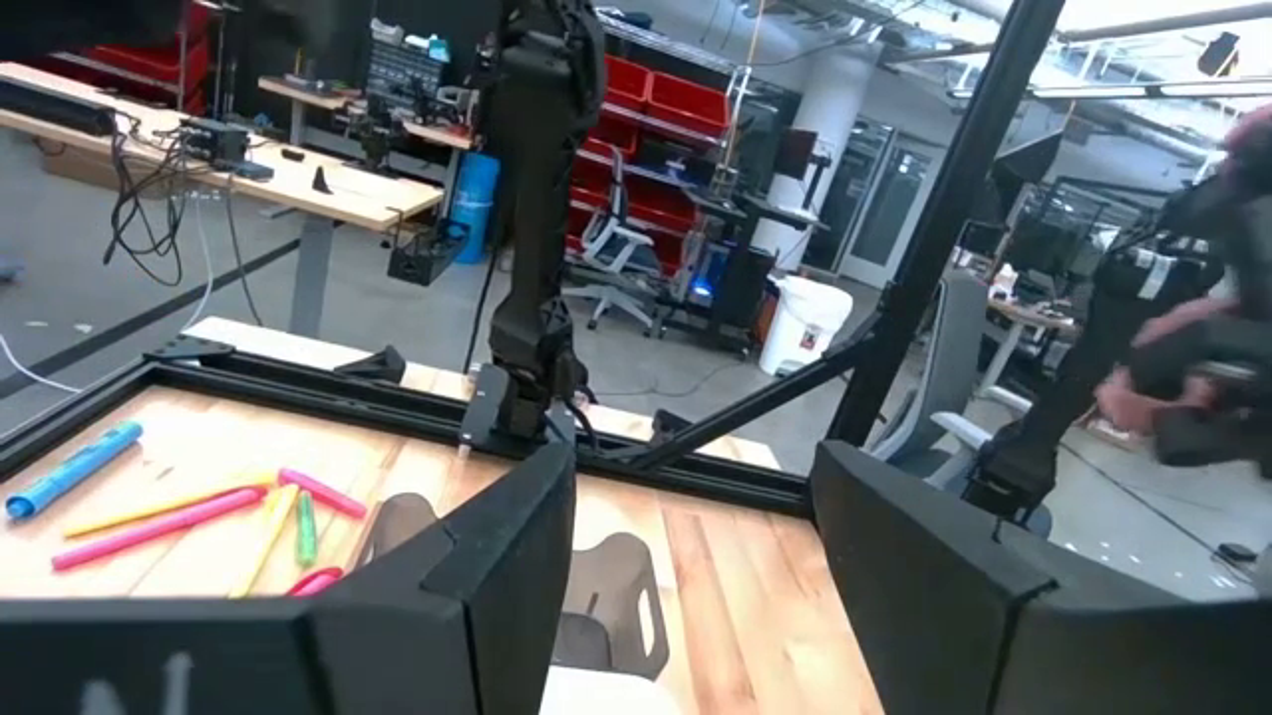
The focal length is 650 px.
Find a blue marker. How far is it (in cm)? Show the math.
Position in the image: (24, 505)
Opposite edges: (11, 514), (139, 427)
Apparent size = √((139 - 11)² + (514 - 427)²) = 155 px
True size ≈ 11.0 cm
Depth = focal length · true size / apparent size = 650 · 11.0 / 155 = 46.1 cm
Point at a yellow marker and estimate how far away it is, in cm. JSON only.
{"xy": [281, 503], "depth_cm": 52.0}
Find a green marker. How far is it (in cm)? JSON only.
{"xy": [307, 537], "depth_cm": 49.7}
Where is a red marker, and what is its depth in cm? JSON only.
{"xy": [346, 505], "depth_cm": 54.1}
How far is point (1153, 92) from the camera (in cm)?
463.1
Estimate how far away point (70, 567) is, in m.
0.417
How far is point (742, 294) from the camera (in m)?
4.012
